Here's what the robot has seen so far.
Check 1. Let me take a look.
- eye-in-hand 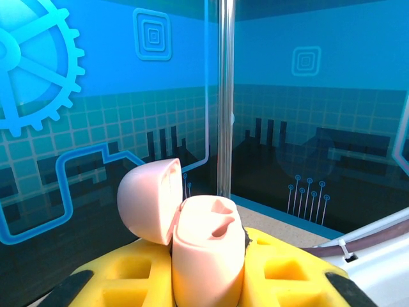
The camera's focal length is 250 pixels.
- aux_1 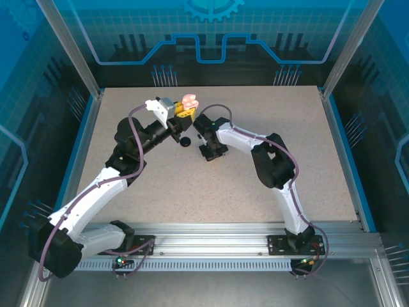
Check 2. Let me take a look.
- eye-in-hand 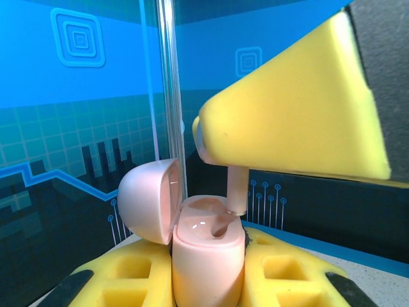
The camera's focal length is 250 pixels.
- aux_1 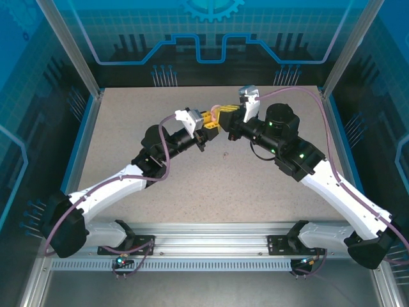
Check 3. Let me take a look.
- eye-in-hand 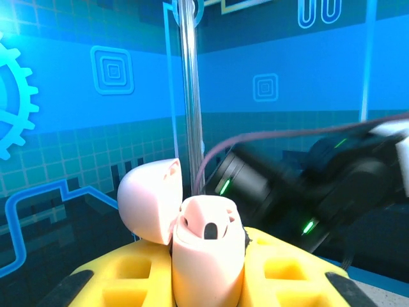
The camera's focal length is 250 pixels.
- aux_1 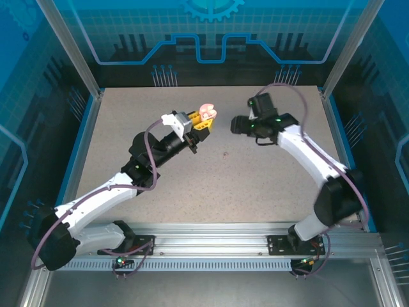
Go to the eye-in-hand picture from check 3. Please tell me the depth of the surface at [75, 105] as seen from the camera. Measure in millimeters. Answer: 564
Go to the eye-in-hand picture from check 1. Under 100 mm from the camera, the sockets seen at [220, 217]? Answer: yes
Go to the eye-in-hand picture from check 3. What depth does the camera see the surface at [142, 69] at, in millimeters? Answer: 702
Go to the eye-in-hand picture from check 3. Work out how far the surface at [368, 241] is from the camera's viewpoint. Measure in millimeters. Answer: 623
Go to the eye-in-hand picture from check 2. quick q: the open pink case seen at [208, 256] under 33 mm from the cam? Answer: no
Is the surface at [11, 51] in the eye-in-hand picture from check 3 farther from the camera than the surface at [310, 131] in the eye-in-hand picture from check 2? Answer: yes
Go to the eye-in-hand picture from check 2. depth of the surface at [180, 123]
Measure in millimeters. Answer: 824
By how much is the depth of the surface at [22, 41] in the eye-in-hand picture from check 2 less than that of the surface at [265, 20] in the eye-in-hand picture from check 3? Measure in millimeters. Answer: 201
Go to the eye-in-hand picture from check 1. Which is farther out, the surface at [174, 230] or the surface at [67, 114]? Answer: surface at [67, 114]
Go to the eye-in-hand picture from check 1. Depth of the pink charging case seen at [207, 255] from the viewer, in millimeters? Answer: 65
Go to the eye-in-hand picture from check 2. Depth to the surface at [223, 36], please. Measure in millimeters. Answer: 681
